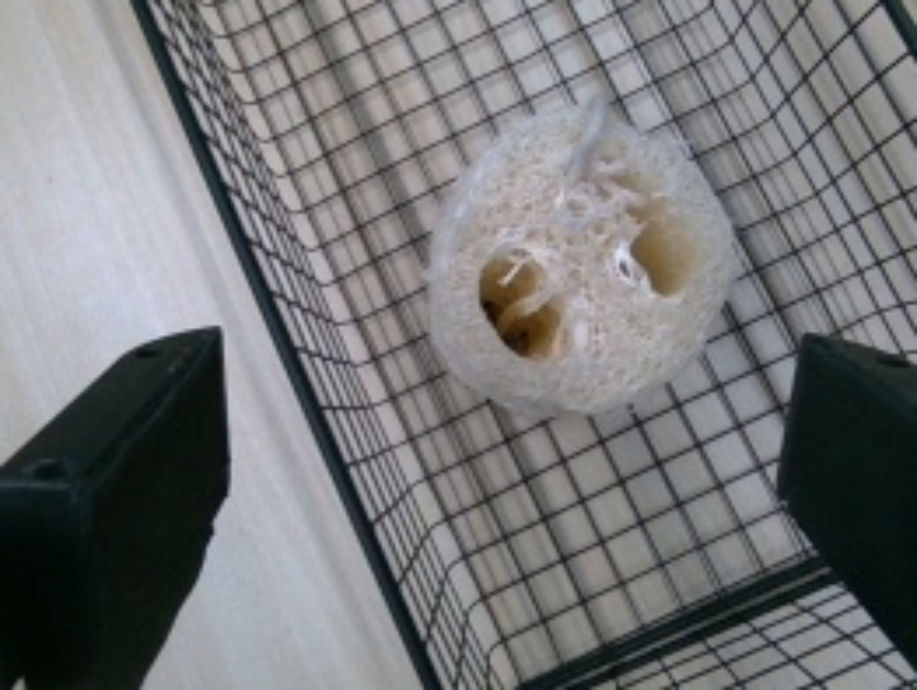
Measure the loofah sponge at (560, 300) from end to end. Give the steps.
Actual size ≈ 5.9 cm
Edges: (507, 403), (643, 142)
Size in pixels = √((643 − 507)² + (403 − 142)²) = 294 px
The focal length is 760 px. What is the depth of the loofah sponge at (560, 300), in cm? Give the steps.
Distance = focal length × actual size / size in pixels = 760 × 5.9 / 294 = 15.3 cm
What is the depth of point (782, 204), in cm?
23.0
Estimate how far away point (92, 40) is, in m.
0.26
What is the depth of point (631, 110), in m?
0.24
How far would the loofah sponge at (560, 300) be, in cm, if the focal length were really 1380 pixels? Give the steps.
Distance = focal length × actual size / size in pixels = 1380 × 5.9 / 294 = 27.7 cm
